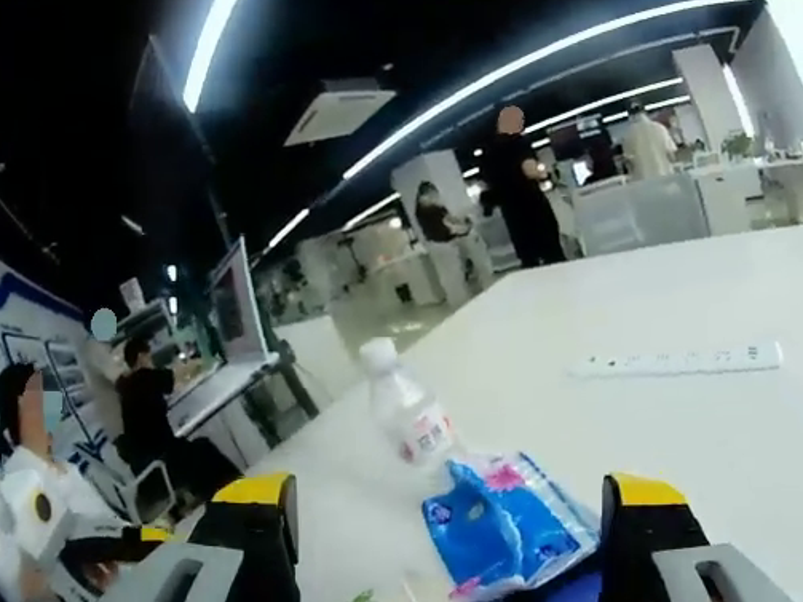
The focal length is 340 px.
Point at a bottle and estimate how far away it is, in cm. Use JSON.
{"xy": [414, 423], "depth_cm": 27.5}
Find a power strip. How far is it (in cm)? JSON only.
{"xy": [655, 368], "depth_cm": 35.9}
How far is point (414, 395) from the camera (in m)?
0.28
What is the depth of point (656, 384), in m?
0.33
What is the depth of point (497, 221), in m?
3.00
